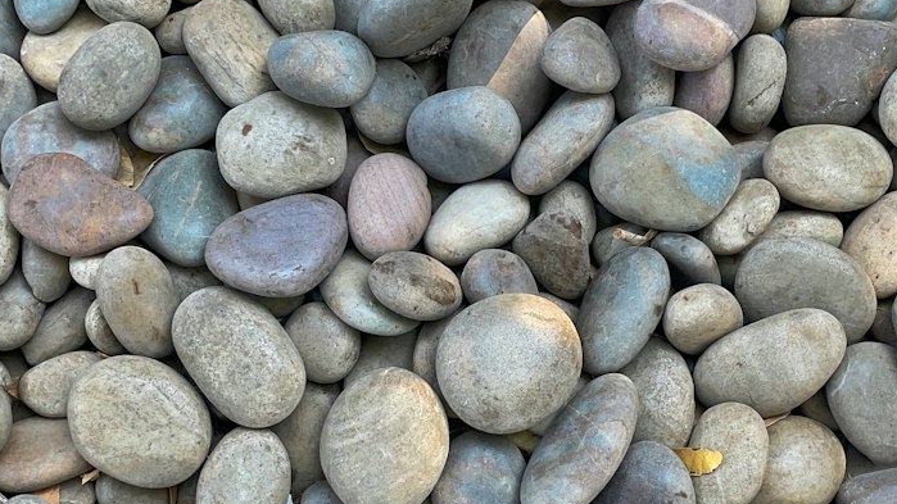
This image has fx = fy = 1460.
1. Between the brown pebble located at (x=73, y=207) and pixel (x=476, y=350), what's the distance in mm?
174mm
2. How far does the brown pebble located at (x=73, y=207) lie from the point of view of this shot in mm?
588mm
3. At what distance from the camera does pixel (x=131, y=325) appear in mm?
583mm
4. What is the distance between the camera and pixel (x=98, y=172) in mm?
602mm
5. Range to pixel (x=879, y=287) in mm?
613mm
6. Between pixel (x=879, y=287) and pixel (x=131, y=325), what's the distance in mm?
309mm
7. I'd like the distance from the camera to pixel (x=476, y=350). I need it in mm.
569mm
